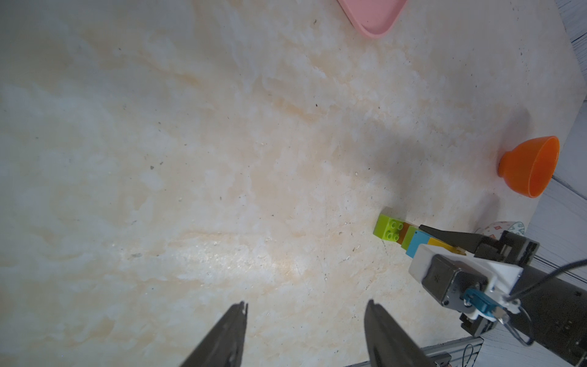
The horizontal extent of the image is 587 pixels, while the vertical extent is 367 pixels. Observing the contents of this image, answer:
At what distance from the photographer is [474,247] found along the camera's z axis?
0.213 m

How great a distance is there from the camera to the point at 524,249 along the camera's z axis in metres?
0.187

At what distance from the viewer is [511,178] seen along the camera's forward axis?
39.7 centimetres

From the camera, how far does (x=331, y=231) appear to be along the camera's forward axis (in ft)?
0.892

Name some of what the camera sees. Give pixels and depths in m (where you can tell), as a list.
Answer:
- yellow brick (440, 243)
- blue brick (417, 241)
- long lime-green brick (389, 227): 0.294 m

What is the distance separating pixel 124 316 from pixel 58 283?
5.7cm

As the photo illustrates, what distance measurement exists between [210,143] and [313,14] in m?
0.153

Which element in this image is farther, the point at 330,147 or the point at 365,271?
the point at 365,271

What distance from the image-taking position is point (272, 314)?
0.263 metres

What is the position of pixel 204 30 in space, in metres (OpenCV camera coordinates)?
(-0.077, -0.122, 0.165)

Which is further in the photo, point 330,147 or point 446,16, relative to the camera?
point 446,16

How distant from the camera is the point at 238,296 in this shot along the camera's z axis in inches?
9.25

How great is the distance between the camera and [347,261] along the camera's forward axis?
298 mm

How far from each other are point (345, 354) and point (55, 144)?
0.433 m

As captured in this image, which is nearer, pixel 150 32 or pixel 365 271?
pixel 150 32

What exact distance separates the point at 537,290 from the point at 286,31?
30.7cm

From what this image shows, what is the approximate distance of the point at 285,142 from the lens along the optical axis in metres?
0.217

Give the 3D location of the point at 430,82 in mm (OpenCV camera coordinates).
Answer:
(183, -144, 287)
